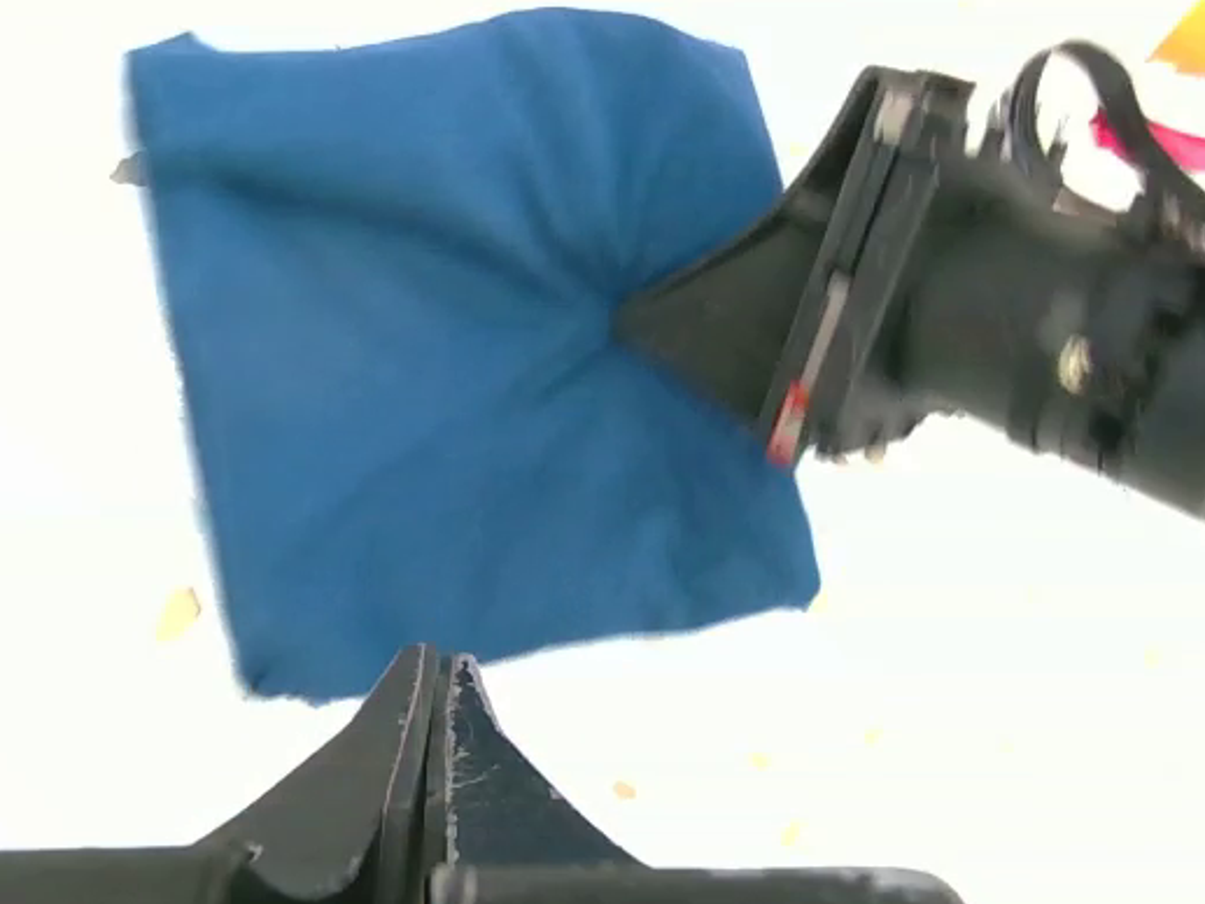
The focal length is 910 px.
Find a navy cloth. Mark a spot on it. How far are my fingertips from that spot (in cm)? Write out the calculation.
Where the fingertips would meet: at (437, 668), depth ~ 14.8 cm
Navy cloth: at (409, 229), depth ~ 27.4 cm
Ahead = object depth - fingertip depth = 27.4 - 14.8 = 12.6 cm
Right of the fingertips ~ -1.6 cm
Down from the fingertips ~ -11.2 cm
Distance = sqrt(ahead**2 + right**2 + down**2) = sqrt(12.6**2 + (-1.6)**2 + (-11.2)**2) = 16.9 cm
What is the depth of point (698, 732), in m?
0.355
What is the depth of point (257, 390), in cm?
26.7
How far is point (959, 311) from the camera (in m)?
0.213
